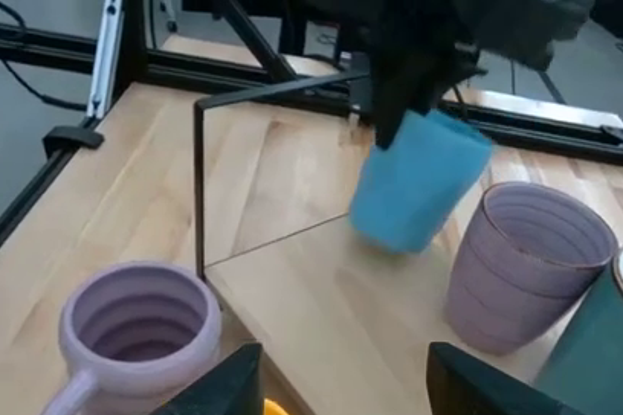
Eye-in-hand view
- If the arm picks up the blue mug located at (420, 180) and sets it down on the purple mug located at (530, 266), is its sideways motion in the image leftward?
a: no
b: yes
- a: no
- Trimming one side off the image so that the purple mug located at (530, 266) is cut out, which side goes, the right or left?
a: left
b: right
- b: right
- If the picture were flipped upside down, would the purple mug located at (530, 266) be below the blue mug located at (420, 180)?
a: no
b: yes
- a: no
